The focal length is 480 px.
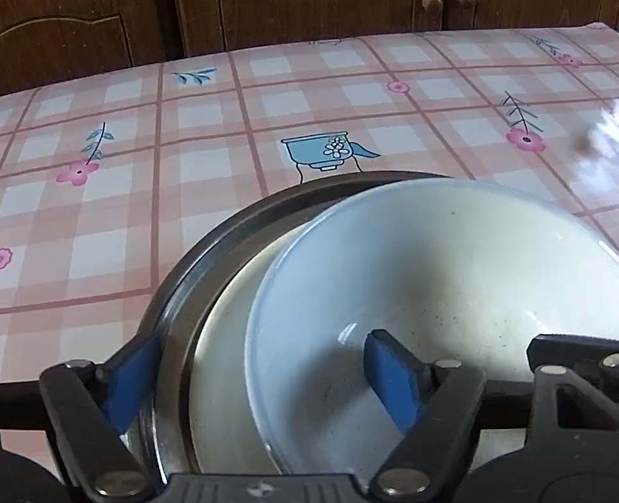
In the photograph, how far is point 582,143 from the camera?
31.7cm

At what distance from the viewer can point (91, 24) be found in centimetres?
51.3

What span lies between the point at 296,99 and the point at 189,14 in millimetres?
290

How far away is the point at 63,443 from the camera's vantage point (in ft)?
0.22

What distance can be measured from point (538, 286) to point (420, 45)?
13.38 inches

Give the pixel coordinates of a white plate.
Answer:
(222, 371)

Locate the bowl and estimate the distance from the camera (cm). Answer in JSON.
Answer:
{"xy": [460, 281], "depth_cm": 16.3}

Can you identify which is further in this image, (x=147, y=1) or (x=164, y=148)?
(x=147, y=1)

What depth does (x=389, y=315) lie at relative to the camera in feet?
0.53

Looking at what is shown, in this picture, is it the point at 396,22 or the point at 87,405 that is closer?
the point at 87,405

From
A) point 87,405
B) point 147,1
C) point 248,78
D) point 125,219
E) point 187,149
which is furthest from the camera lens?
point 147,1

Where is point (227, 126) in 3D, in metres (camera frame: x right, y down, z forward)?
(-0.057, -0.088, 0.328)

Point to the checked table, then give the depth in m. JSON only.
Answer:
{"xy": [9, 190], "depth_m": 0.285}

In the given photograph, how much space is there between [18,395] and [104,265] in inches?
6.58

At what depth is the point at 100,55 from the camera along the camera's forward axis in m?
0.54

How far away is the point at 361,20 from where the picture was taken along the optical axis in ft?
1.91

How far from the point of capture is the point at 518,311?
15.8cm

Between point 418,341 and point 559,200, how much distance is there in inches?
6.86

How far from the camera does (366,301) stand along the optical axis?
157mm

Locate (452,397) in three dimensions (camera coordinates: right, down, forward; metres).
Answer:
(0.027, 0.028, 0.086)
